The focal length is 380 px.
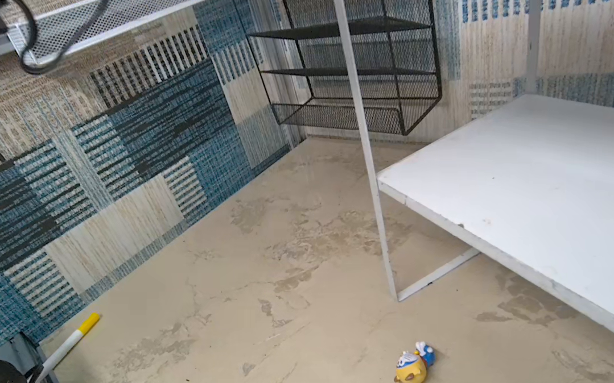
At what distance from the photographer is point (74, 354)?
548mm

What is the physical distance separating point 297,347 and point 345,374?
7.2 cm

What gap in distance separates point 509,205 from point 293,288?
1.040ft

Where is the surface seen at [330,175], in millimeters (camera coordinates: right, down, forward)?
(45, -24, 786)

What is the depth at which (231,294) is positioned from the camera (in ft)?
1.856

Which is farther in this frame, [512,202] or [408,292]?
[408,292]

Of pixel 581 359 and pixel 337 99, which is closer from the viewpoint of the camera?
pixel 581 359

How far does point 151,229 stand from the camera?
0.794m

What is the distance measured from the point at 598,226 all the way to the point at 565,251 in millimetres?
31

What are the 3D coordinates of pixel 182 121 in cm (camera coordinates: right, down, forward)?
(-26.2, -13.2, 81.8)

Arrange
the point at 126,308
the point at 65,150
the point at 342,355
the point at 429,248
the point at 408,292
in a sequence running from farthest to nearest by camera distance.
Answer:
the point at 65,150, the point at 126,308, the point at 429,248, the point at 408,292, the point at 342,355

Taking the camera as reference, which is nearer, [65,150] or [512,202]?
[512,202]

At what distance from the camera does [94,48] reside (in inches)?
27.02

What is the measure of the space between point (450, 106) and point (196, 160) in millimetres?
522

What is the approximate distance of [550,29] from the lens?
1.963 feet

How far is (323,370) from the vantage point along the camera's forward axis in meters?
0.410

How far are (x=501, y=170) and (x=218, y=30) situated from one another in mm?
689

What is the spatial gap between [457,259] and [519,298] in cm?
8.6

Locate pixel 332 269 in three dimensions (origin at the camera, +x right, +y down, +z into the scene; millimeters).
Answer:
(36, 107, 549)

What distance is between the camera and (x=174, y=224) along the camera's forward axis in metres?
0.830

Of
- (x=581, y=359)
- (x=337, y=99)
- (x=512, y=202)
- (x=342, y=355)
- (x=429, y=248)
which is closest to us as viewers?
(x=512, y=202)

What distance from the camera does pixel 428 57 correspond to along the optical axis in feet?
2.313

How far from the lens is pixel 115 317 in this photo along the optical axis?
0.595 metres
